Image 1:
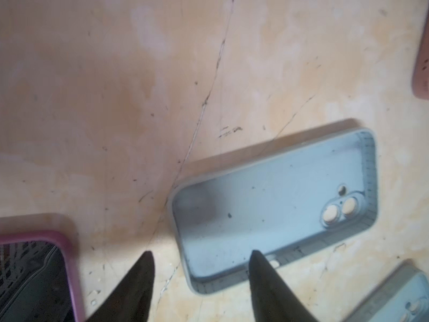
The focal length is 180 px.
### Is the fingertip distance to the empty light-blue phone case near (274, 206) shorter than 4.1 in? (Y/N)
Y

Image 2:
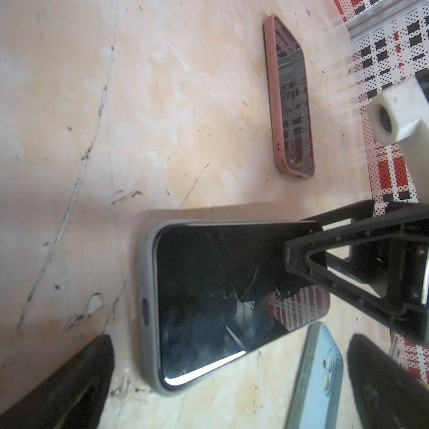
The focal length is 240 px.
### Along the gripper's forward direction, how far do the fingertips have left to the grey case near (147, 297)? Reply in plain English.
The grey case near (147, 297) is 0.8 in ahead.

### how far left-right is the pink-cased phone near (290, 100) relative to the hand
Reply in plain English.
Close to 2.5 in to the right.

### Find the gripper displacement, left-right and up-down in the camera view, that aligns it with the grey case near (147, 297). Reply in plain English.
About 1.4 in to the left and 0.3 in up.

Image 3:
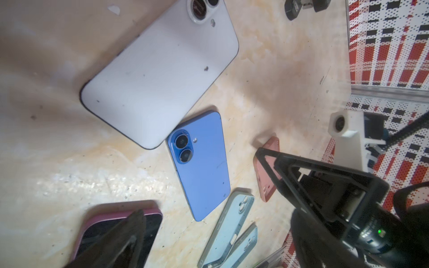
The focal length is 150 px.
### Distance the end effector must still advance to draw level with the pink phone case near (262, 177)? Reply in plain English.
7.5 in along the approach axis.

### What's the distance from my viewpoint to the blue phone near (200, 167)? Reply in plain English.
Roughly 7.6 in.

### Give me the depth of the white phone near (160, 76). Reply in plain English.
Depth: 5.1 in.

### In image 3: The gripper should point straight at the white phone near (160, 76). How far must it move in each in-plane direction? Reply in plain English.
It needs 1.9 in to the left and 2.8 in up.

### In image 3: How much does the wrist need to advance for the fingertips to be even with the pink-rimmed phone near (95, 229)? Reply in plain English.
It's 0.8 in.

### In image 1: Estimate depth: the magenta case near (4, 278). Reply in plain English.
Estimated at 3.5 in.

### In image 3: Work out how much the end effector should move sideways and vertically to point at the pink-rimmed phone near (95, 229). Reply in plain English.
Translate 4.0 in to the left and 1.5 in down.

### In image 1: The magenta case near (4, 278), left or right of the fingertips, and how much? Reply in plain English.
Just about 3.8 in to the left.

